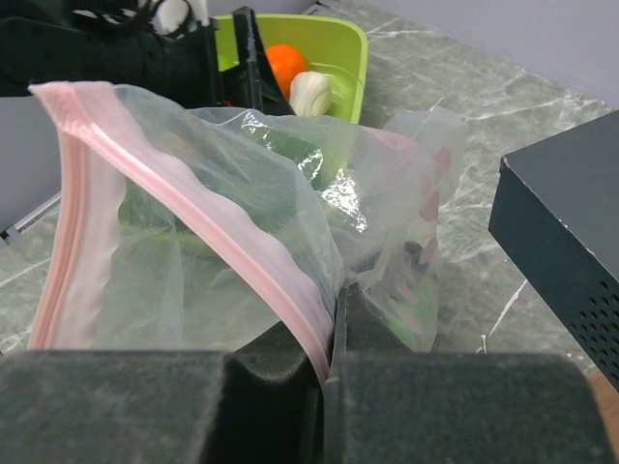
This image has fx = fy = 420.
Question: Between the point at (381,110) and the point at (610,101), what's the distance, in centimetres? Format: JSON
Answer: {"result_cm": 30.9}

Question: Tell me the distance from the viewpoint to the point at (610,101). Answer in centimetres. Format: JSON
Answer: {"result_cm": 51.8}

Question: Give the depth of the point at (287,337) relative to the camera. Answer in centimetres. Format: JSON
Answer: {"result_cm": 9.0}

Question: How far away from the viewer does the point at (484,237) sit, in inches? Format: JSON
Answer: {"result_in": 17.7}

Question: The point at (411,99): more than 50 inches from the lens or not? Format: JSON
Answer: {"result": false}

